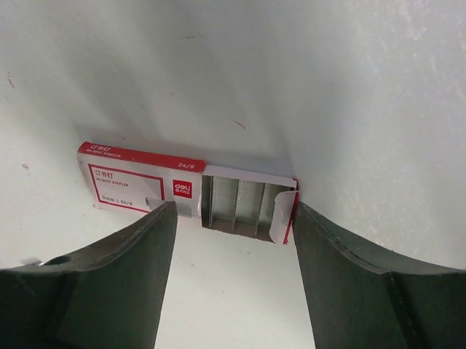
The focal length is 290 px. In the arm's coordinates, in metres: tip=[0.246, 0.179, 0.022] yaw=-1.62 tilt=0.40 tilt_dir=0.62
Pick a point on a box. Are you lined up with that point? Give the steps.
Box: pixel (217, 198)
Going straight down, the gripper lands at: (234, 208)
Gap right in the image ≈ -0.009 m
Gap up in the image ≈ 0.007 m
Image right, in the arm's axes = (cos(yaw), sin(yaw)) = (cos(-1.62), sin(-1.62)) = (-0.049, -0.999)
Image up, in the arm's axes = (-sin(yaw), cos(yaw)) = (0.999, -0.049)
Move = gap right × image right + gap up × image up = -0.009 × (-0.049, -0.999) + 0.007 × (0.999, -0.049) = (0.007, 0.009) m
Goal = tip + move = (0.246, 0.179) + (0.007, 0.009) = (0.253, 0.188) m
Length of the move = √(0.007² + 0.009²) = 0.011 m
Lined up (within 0.02 m)? 0.011 < 0.02, so yes
